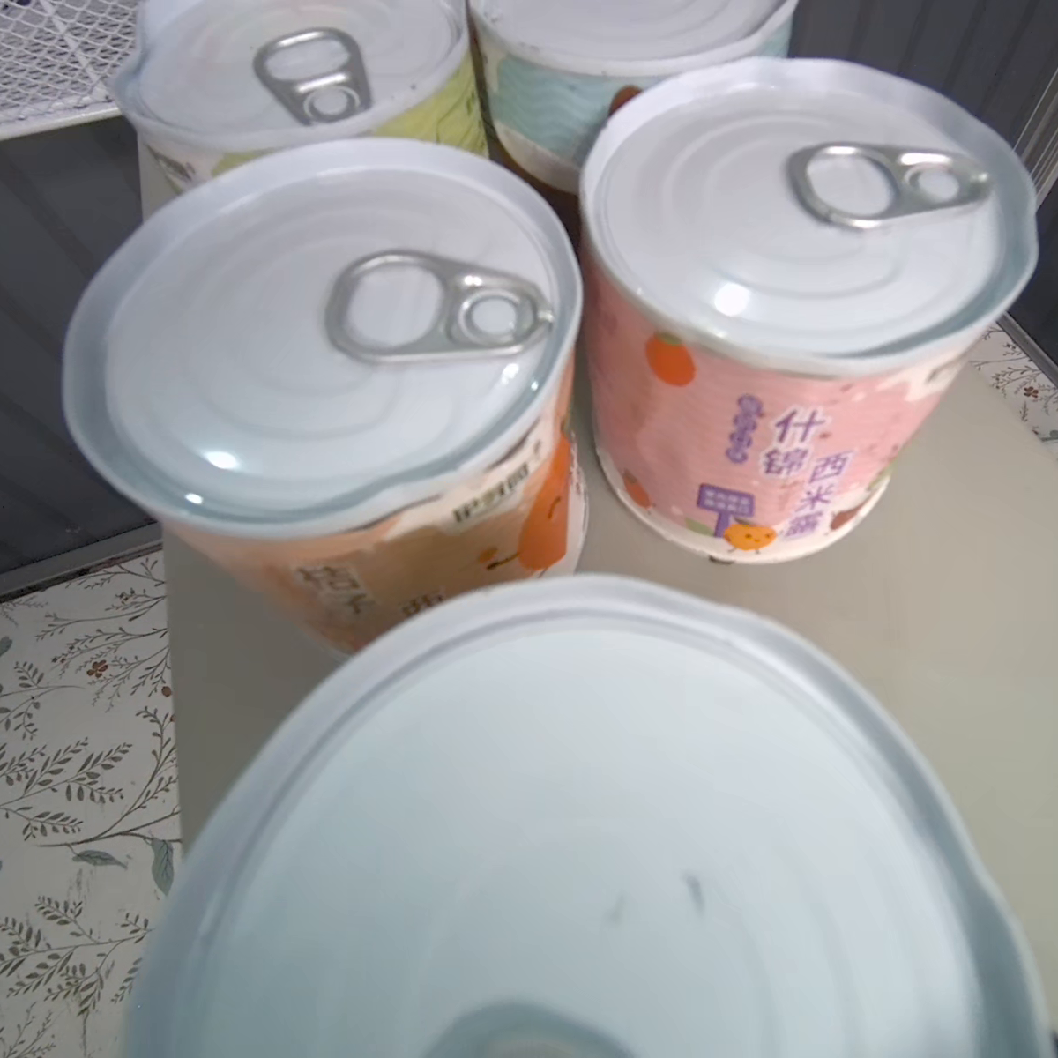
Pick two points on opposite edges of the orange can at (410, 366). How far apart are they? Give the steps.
Real size ≈ 6.8 cm
Edges: (106, 480), (582, 303)
Size in pixels = √((582 − 106)² + (480 − 303)²) = 508 px
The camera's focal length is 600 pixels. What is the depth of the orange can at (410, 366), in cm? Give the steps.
Distance from the camera = focal length × real size / size in pixels = 600 × 6.8 / 508 = 8.0 cm
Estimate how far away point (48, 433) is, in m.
0.468
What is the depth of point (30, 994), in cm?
39.2
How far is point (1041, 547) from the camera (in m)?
0.137
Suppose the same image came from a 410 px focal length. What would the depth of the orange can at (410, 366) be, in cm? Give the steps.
Distance from the camera = focal length × real size / size in pixels = 410 × 6.8 / 508 = 5.5 cm
